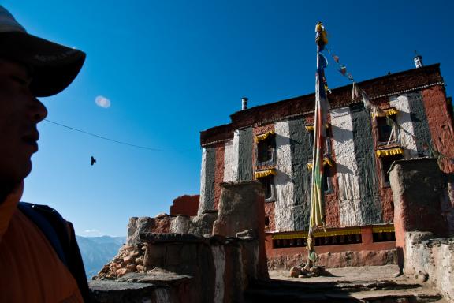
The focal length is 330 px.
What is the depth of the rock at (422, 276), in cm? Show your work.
Edge pixels: (416, 274), (428, 279)
Physical span ≈ 26.4 cm
Apparent span = √((428 - 416)² + (279 - 274)²) = 13 px
Depth = focal length × physical span / apparent span = 330 × 26.4 / 13 = 670.2 cm
